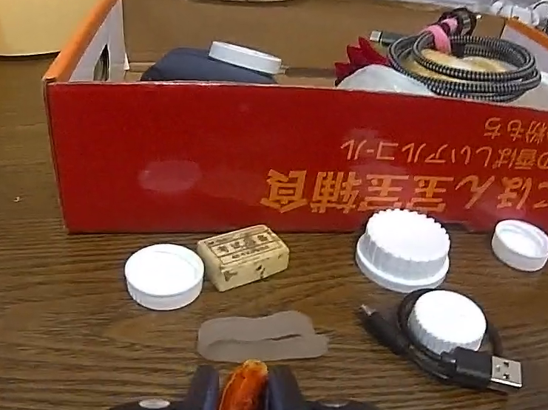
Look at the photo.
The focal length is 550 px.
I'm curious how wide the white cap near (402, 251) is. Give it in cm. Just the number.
3.8
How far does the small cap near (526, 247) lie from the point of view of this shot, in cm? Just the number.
24.0
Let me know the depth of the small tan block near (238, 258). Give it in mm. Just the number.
213
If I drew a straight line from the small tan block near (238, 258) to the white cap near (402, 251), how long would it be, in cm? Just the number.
6.6
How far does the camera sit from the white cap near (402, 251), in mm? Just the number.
217
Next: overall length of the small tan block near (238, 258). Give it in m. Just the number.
0.033
